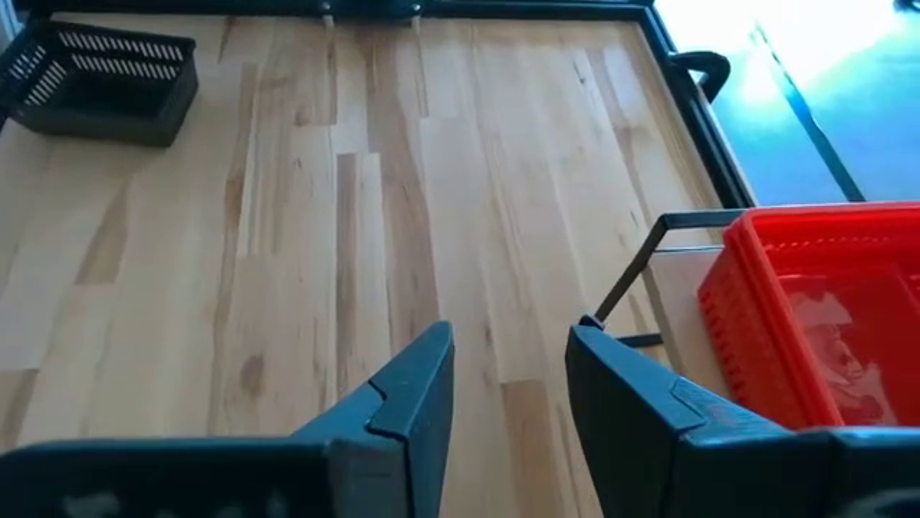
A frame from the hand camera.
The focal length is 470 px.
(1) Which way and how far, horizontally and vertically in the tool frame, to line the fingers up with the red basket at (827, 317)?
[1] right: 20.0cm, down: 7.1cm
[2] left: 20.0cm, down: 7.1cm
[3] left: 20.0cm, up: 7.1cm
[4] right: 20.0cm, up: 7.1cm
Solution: [1] right: 20.0cm, down: 7.1cm
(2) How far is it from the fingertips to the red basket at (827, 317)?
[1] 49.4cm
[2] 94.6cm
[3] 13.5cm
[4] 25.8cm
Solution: [4] 25.8cm
